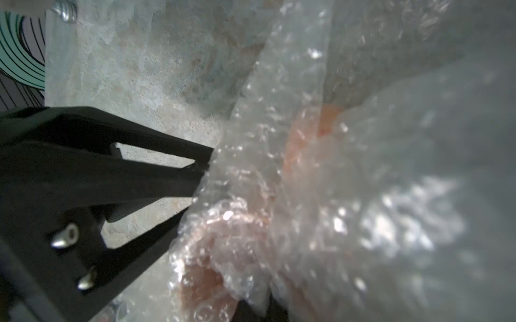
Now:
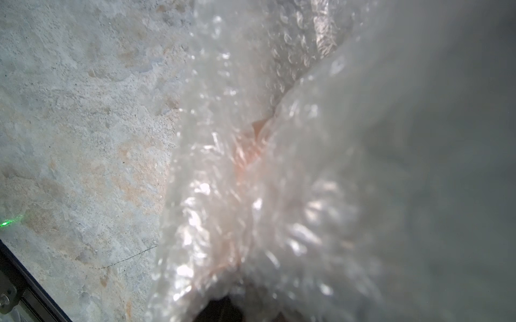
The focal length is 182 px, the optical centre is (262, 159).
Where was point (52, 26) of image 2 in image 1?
hidden
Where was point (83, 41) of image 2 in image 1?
hidden
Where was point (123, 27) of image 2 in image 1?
[161, 114]
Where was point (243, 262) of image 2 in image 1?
moved
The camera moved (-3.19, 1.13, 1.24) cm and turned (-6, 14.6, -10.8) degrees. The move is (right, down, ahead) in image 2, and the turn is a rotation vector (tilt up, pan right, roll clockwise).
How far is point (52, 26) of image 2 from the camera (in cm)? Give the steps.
Same point in image 1: hidden, so can't triangulate
Depth by eye ≈ 17.1 cm
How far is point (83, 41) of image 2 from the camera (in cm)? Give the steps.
Same point in image 1: hidden, so can't triangulate
Depth by eye ≈ 16.6 cm
